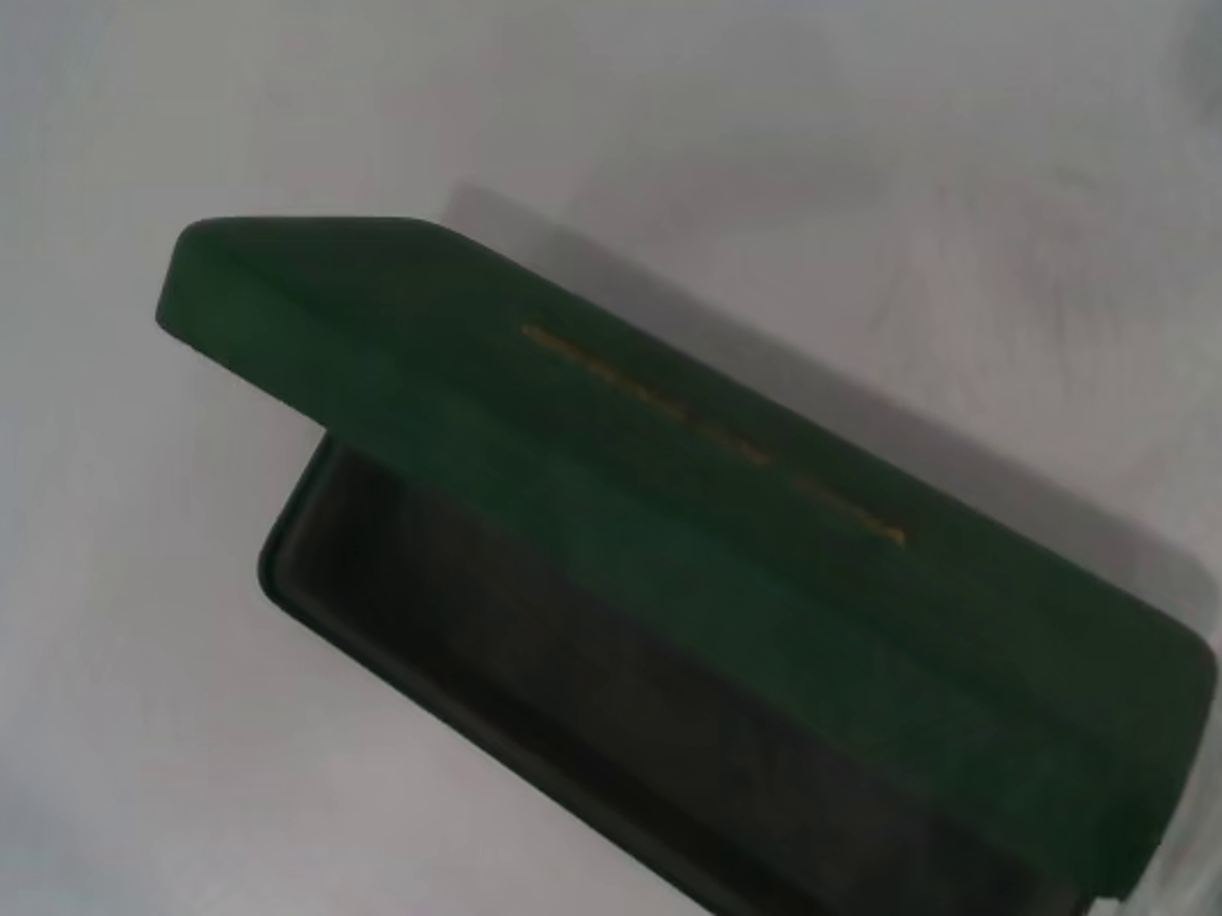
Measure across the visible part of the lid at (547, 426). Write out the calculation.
Actual size: about 15.9 cm
Edges: (195, 225), (1179, 787)
Size in pixels = sqrt((1179 - 195)^2 + (787 - 225)^2) = 1133 px
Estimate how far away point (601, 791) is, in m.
0.248
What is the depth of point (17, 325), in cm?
31.9
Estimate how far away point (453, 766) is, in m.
0.270
